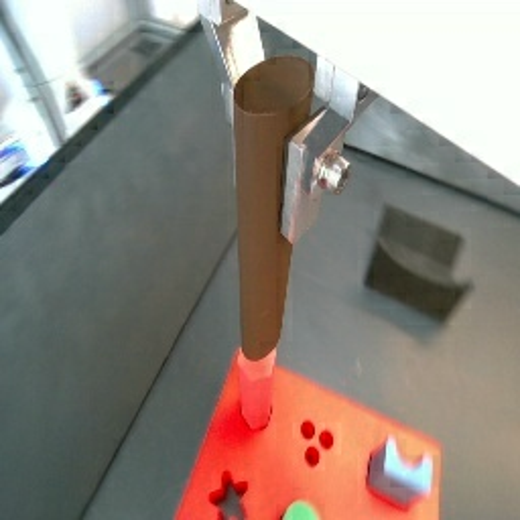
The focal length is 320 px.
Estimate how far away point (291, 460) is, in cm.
32.1
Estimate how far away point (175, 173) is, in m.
0.456
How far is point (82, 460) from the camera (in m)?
0.345
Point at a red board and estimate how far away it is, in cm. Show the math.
Pixel: (285, 464)
Edge pixels: (206, 440), (431, 440)
Size in pixels = 431 - 206 = 225 px
True size: about 23.5 cm
Distance = focal length * true size / size in pixels = 320 * 23.5 / 225 = 33.4 cm
